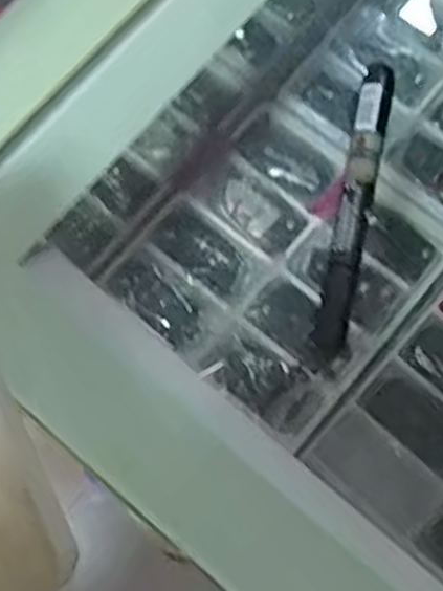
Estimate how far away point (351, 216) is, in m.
0.364
